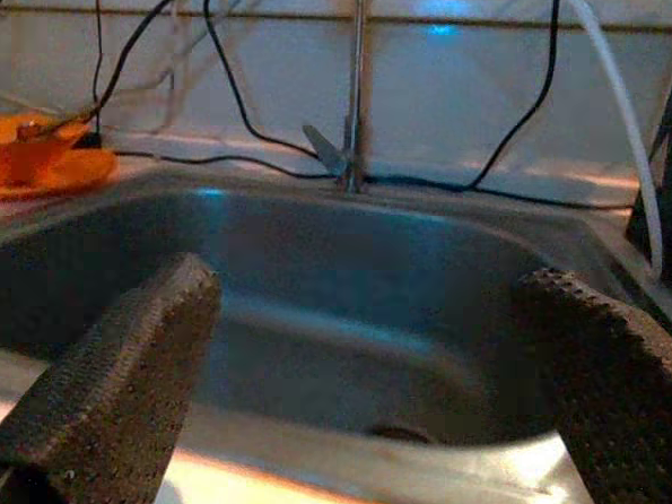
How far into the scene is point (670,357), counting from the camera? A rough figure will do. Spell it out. Sixty-five millimetres
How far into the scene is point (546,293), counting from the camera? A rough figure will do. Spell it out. Ninety millimetres
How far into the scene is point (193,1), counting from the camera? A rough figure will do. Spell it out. Five hundred thirty-seven millimetres
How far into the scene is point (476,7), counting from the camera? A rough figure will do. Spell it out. Four hundred sixty-four millimetres
